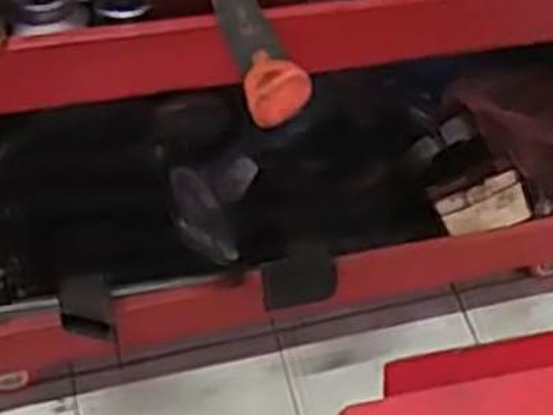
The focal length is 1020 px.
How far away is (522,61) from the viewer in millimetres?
1065

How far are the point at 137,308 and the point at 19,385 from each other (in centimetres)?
15.7

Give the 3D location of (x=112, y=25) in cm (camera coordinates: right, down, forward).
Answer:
(-11.8, -13.5, 79.3)

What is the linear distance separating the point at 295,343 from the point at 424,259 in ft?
0.575

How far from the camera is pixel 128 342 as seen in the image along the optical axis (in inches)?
40.14

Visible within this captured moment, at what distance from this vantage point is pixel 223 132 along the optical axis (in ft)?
3.985

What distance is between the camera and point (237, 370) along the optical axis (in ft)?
3.517

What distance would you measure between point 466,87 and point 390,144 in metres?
0.108

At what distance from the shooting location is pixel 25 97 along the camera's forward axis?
79.5 cm

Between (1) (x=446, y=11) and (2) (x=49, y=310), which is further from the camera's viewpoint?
(2) (x=49, y=310)

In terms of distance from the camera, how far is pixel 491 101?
3.490 ft

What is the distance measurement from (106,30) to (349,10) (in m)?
0.183

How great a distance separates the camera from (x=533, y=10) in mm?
831

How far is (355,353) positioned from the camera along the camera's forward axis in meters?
1.086

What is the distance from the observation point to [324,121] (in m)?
1.174

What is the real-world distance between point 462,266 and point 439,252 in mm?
33

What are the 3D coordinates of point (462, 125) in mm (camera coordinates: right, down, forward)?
(197, -87, 1074)

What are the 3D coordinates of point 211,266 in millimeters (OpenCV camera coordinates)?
(-59, 56, 1018)

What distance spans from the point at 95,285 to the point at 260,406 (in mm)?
205
